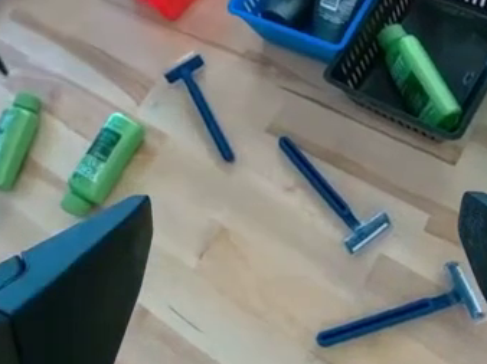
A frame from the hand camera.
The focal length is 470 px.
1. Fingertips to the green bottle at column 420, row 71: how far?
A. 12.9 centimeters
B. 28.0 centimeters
B
